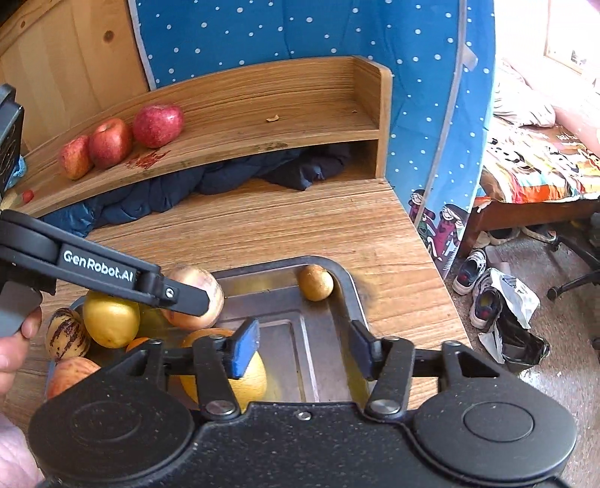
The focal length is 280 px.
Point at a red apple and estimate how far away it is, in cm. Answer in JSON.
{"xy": [157, 124], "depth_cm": 27.8}
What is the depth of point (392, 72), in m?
0.306
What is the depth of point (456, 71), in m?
0.266
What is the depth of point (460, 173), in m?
0.387
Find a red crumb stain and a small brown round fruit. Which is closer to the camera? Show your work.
Red crumb stain: at (146, 161), depth ≈ 29.3 cm
Small brown round fruit: at (315, 283), depth ≈ 21.6 cm
Compare the depths: 21.6 < 29.3
Closer: small brown round fruit
